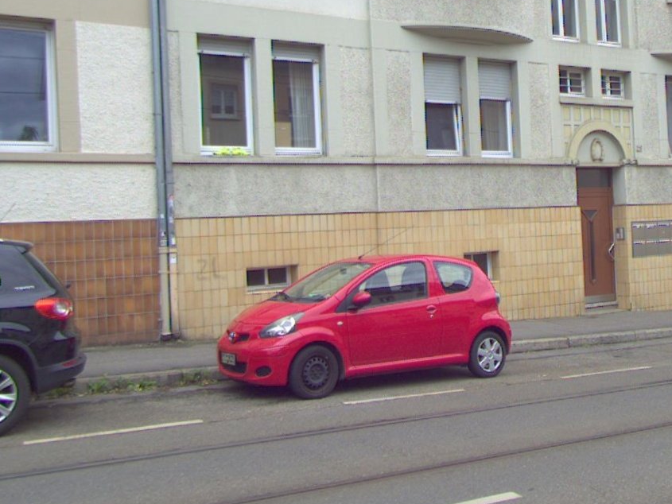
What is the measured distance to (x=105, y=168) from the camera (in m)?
11.0

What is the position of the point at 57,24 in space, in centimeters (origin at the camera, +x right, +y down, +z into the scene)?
(-368, -292, 1074)

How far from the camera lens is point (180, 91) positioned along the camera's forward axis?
11467 mm

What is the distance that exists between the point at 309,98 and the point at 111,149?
10.7 ft

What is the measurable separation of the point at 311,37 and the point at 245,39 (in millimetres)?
1065

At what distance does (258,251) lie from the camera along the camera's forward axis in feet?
39.2

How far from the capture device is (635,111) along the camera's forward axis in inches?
609

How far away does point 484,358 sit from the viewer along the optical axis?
30.9 ft

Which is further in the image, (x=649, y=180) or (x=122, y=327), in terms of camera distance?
(x=649, y=180)

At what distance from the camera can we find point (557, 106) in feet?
47.6

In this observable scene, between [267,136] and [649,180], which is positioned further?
[649,180]

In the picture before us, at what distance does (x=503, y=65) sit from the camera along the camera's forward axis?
1415cm

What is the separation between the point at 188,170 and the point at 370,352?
4.43 m

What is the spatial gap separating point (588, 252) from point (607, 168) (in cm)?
172

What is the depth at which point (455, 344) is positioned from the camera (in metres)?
9.15

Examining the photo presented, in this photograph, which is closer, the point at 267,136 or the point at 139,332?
the point at 139,332

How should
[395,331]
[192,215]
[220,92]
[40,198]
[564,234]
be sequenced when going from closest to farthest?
1. [395,331]
2. [40,198]
3. [192,215]
4. [564,234]
5. [220,92]

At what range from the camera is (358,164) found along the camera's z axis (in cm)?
1271

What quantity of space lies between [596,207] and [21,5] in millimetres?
10828

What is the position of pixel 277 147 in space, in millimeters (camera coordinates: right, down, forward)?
(-887, -1576, 12349)

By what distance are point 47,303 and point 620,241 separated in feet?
37.9

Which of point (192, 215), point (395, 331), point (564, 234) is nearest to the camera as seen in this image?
point (395, 331)

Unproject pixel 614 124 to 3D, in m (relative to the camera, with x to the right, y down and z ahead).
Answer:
(5.58, -2.46, 15.17)
